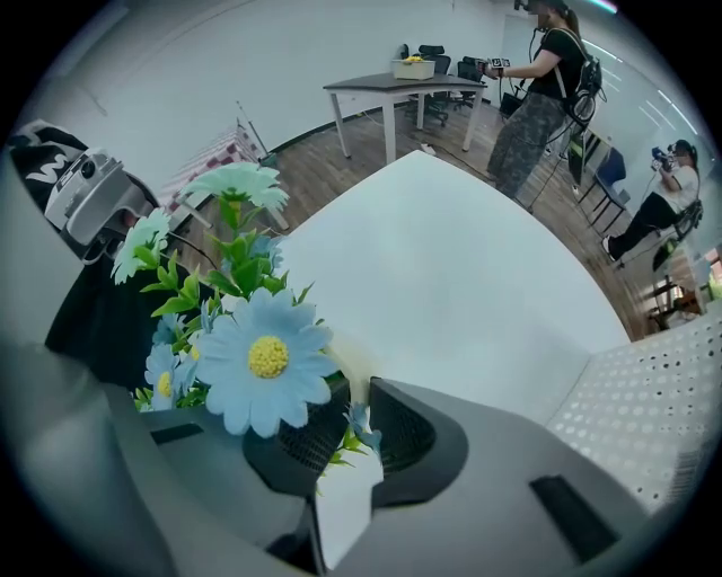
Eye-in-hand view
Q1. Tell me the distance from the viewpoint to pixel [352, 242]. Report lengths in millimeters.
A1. Roughly 231 mm.

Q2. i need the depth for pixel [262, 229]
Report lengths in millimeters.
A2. Close to 1356 mm.

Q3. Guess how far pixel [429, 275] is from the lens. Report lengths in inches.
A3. It's roughly 7.9 in from the lens.

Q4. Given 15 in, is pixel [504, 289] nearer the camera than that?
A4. yes

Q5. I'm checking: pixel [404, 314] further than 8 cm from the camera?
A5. yes

